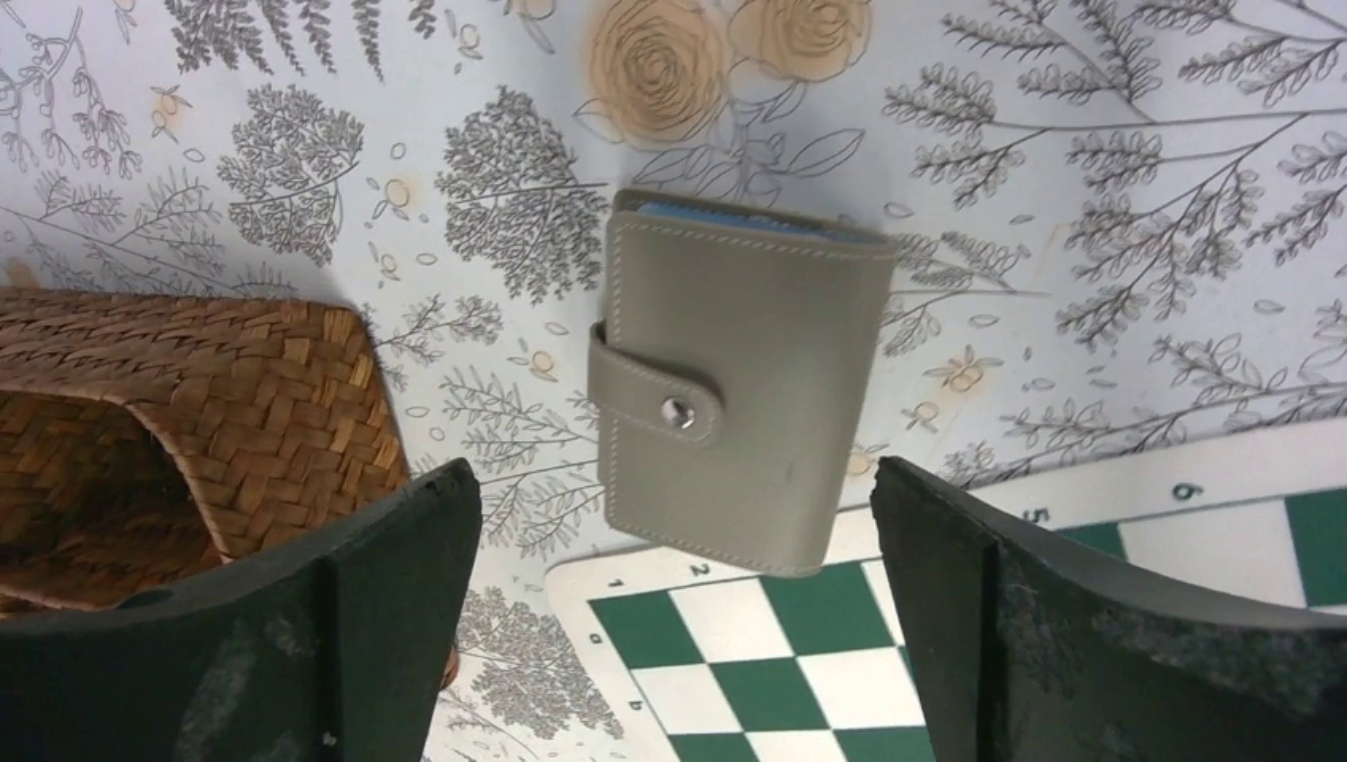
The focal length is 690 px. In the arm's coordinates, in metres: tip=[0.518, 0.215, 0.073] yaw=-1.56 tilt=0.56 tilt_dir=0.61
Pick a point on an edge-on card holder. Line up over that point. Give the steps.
Edge-on card holder: at (731, 340)
Where the gripper would land: (734, 389)
Error right in the picture ≈ -0.001 m
Error up in the picture ≈ 0.014 m
Picture right, in the arm's axes = (cos(yaw), sin(yaw)) = (cos(-1.56), sin(-1.56)) = (0.011, -1.000)
Picture up, in the arm's axes = (-sin(yaw), cos(yaw)) = (1.000, 0.011)
Move = error right × picture right + error up × picture up = -0.001 × (0.011, -1.000) + 0.014 × (1.000, 0.011) = (0.014, 0.001) m
Target = tip + move = (0.518, 0.215) + (0.014, 0.001) = (0.532, 0.216) m
Distance to move = √(0.014² + 0.001²) = 0.014 m
Already lined up (within 0.02 m)? 0.014 < 0.02, so yes
